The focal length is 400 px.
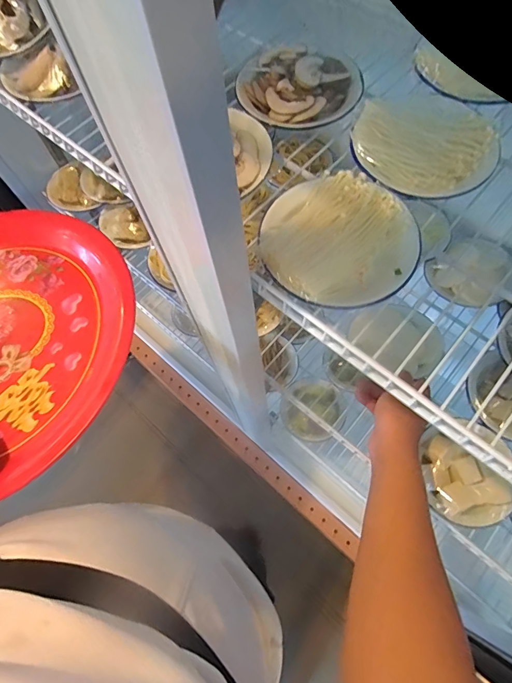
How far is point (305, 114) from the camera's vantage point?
408 mm

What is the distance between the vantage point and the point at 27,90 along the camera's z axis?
45.1cm

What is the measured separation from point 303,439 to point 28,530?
55.4cm

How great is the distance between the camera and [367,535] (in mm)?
427

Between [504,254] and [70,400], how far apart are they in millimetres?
603

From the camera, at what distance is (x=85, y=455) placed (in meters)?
1.376

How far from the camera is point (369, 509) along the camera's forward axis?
0.444m

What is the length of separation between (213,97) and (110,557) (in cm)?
34.7

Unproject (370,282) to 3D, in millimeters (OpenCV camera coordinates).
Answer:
(98, -51, 340)

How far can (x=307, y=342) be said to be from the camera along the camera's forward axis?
36.21 inches

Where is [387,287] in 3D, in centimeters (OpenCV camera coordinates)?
(10.8, -4.4, 32.4)

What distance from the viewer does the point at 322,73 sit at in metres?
0.429

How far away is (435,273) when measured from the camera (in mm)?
636

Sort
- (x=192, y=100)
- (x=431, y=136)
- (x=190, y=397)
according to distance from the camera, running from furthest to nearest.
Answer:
1. (x=190, y=397)
2. (x=431, y=136)
3. (x=192, y=100)

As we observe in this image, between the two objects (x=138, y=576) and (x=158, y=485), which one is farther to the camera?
(x=158, y=485)

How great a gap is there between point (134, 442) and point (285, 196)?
1.244m

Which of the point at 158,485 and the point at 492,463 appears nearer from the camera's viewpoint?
the point at 492,463

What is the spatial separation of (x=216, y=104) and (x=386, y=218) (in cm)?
21.9

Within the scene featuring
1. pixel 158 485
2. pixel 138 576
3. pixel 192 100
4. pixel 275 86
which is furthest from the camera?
pixel 158 485

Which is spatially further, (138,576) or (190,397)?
(190,397)

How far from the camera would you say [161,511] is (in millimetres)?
530

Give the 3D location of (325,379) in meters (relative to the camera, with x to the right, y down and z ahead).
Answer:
(0.152, 0.083, 0.870)

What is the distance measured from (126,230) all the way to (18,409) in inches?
15.31
